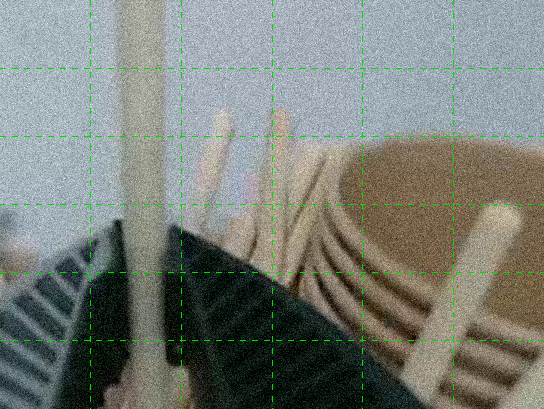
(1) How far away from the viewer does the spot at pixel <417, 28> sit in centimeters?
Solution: 42.9 cm.
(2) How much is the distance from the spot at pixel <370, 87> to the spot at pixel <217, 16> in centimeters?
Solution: 8.8 cm.
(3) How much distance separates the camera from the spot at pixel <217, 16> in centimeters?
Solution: 40.0 cm.
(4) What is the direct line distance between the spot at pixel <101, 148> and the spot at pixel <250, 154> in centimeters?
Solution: 7.4 cm.
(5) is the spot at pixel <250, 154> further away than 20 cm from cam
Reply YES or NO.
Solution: YES.
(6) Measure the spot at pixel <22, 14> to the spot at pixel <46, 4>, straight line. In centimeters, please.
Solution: 1.1 cm.
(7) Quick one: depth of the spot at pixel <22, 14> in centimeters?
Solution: 37.6 cm.
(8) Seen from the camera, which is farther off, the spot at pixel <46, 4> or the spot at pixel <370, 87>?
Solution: The spot at pixel <370, 87>.
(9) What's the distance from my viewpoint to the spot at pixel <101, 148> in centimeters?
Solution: 41.7 cm.
